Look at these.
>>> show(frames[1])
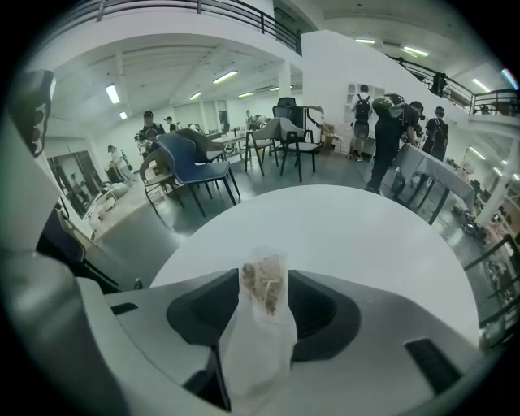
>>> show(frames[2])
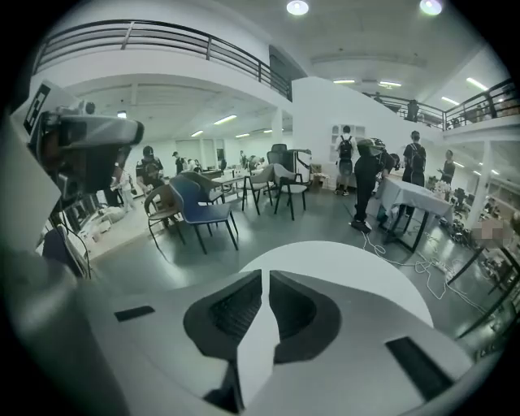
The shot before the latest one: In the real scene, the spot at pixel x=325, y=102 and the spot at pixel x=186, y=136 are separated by 4096 mm, point to point.
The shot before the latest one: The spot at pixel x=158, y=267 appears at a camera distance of 830 mm.
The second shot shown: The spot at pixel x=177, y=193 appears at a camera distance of 931 mm.
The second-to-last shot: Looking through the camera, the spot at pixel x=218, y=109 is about 4462 mm away.
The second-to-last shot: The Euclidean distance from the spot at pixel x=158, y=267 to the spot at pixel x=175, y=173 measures 831 mm.
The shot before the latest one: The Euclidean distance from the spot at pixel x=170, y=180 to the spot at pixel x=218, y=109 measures 5376 mm.
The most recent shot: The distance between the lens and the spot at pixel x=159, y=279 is 943 mm.
